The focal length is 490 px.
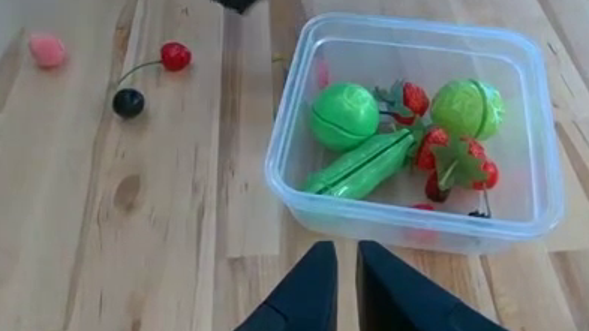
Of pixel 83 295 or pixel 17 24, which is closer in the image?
pixel 83 295

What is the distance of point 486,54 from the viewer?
383mm

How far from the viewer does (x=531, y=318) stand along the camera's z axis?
0.990 ft

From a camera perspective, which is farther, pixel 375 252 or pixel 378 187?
pixel 378 187

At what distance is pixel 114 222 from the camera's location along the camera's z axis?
345 mm

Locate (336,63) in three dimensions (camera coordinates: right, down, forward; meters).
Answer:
(0.035, -0.085, 0.413)

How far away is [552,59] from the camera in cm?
46.7

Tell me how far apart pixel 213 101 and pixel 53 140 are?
0.132 meters

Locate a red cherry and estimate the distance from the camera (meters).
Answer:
[176, 54], 0.431 meters

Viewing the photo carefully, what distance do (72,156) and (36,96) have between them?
8.1cm

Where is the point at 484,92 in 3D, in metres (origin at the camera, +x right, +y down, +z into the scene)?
(0.143, -0.055, 0.365)

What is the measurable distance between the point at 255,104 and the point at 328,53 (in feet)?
0.243

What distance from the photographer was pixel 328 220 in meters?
0.320

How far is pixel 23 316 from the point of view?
304 millimetres

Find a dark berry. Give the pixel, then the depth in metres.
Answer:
(128, 102), 0.397 metres

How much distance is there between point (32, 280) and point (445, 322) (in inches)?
12.68

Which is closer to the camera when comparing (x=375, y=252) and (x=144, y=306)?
(x=375, y=252)

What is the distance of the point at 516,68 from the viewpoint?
14.96 inches

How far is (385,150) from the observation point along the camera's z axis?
364 millimetres
